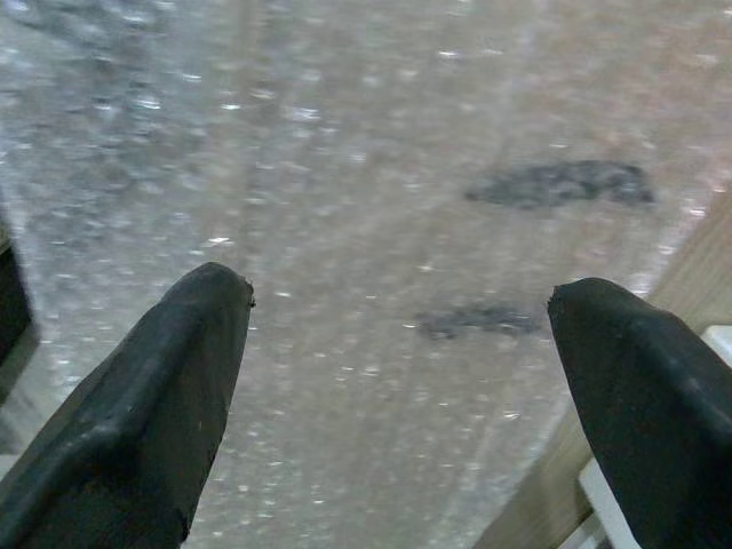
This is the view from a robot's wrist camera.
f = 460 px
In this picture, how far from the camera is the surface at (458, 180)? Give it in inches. 5.0 in from the camera.
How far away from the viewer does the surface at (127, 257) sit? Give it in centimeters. 13.7 cm from the camera.
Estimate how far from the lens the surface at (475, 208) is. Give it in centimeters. Depth: 13.3 cm.
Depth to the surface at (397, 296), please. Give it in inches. Looks like 5.8 in.
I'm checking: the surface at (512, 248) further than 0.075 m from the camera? Yes
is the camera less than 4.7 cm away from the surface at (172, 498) No
